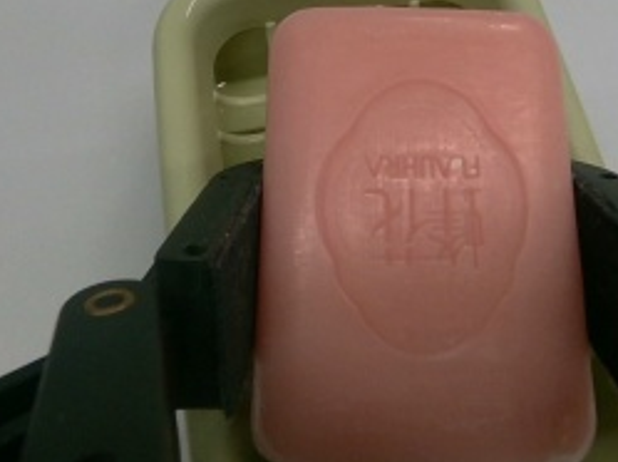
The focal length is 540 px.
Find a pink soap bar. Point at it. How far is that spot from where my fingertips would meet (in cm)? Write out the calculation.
Where the fingertips would meet: at (401, 205), depth ≈ 11.4 cm
Pink soap bar: at (423, 346), depth ≈ 6.9 cm
Ahead = object depth - fingertip depth = 6.9 - 11.4 = -4.5 cm
Right of the fingertips ≈ -0.1 cm
Down from the fingertips ≈ 1.5 cm
Total distance = √(ahead² + right² + down²) = √((-4.5)² + (-0.1)² + 1.5²) = 4.7 cm
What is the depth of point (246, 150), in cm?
12.2
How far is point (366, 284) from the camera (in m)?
0.070
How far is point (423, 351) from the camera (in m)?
0.069
